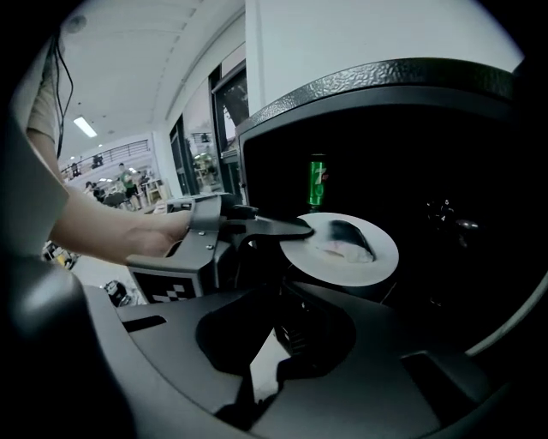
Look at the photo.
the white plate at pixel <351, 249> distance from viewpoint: 128 millimeters
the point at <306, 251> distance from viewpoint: 140 millimeters
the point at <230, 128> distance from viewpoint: 1119 millimeters
